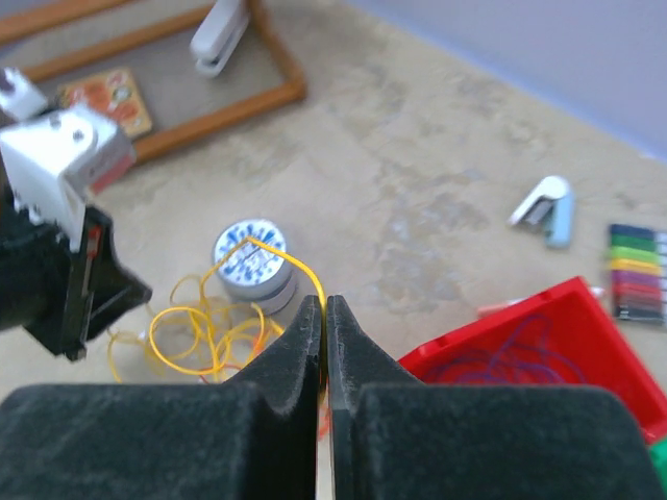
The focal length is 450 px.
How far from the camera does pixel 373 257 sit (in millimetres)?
442

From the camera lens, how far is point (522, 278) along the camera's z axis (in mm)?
431

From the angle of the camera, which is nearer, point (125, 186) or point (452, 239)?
point (452, 239)

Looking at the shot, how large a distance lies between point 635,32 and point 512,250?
22.9cm

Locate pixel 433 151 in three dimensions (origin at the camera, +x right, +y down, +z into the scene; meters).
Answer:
(0.108, -0.107, 0.497)

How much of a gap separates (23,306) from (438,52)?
51.5cm

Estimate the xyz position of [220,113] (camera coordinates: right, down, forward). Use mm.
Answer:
(-123, -149, 491)

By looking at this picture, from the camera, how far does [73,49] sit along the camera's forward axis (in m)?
0.57

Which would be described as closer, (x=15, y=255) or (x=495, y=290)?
(x=15, y=255)

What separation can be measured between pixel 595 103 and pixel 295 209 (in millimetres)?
348

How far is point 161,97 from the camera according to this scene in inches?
20.78

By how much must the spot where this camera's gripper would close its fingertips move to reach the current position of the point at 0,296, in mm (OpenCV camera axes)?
(-175, 7, 88)

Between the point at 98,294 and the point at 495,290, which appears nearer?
the point at 98,294

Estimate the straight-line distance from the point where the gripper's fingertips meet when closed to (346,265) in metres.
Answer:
0.29

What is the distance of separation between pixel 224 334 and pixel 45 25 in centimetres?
29.6

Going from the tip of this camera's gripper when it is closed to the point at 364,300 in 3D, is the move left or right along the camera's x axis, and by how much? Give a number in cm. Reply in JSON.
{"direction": "right", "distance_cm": 3.2}

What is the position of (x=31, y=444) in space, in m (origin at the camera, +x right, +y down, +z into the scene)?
(-0.021, 0.014, 0.031)

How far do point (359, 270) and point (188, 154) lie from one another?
0.757ft

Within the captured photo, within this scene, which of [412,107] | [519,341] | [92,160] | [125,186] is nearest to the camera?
[92,160]

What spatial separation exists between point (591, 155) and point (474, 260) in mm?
190

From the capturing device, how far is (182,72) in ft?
1.78

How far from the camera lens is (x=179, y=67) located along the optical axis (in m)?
0.55

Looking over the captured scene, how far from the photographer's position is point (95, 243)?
0.871 feet

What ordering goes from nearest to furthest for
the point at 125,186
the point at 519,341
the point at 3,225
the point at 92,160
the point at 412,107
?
the point at 92,160
the point at 3,225
the point at 519,341
the point at 125,186
the point at 412,107

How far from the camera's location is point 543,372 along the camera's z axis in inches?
15.32

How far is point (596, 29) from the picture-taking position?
1.449 ft

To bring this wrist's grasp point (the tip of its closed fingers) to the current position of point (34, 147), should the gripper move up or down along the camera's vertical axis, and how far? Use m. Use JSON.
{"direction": "up", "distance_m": 0.071}
